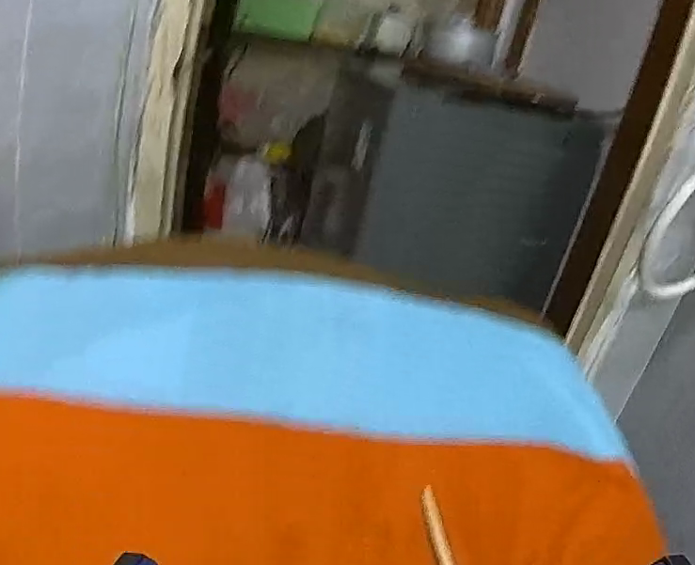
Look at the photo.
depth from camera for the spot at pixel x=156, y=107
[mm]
670 mm
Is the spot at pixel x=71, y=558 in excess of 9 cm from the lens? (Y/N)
Y
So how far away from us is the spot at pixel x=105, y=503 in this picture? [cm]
23.9 cm
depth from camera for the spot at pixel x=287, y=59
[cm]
187.1 cm
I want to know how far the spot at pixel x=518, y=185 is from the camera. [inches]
46.1 in
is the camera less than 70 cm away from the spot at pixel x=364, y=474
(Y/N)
Y
